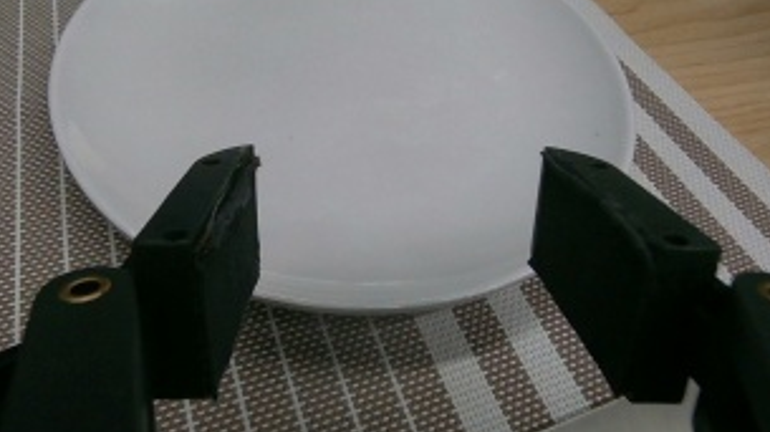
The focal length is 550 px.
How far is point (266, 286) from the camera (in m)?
0.137
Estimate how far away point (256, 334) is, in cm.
14.7
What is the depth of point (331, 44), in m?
0.220
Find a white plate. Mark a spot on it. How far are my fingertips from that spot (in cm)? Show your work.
Where the fingertips would meet: pixel (391, 194), depth: about 11.4 cm
White plate: pixel (337, 39), depth: about 22.3 cm
Ahead = object depth - fingertip depth = 22.3 - 11.4 = 10.9 cm
Right of the fingertips: about -1.3 cm
Down from the fingertips: about -5.6 cm
Distance = sqrt(ahead^2 + right^2 + down^2) = sqrt(10.9^2 + (-1.3)^2 + (-5.6)^2) = 12.3 cm
